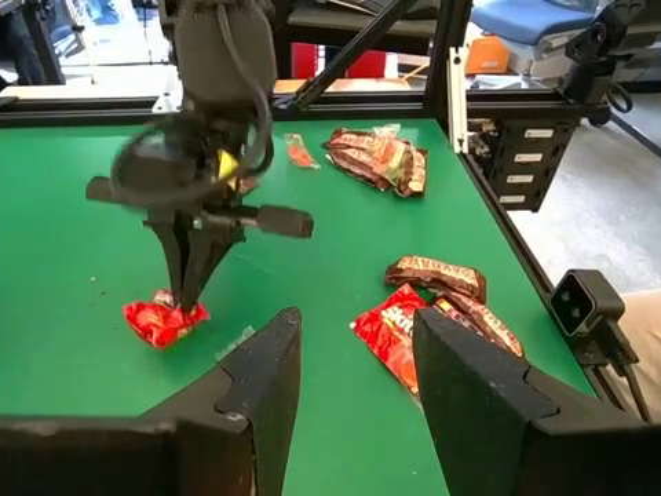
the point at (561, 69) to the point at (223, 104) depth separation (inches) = 85.8
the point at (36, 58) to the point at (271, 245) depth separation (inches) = 54.8
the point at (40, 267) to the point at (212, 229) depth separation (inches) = 3.7
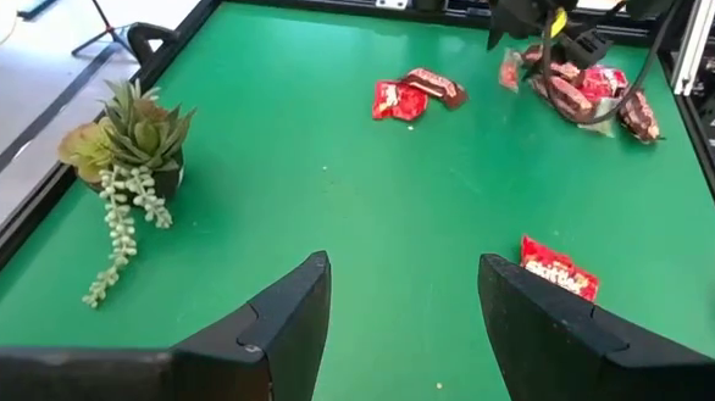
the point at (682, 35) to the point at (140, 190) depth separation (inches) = 7.4
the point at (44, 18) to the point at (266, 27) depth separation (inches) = 61.9
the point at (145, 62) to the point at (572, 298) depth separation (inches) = 19.2
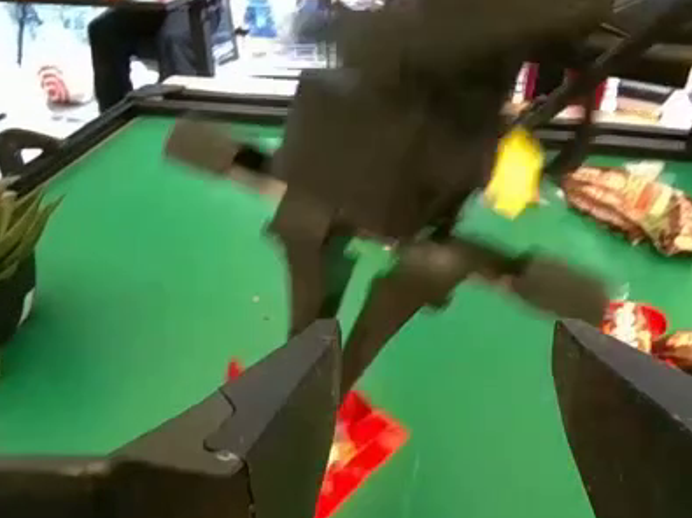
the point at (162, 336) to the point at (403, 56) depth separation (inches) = 9.8
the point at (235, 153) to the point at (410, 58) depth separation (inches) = 2.5
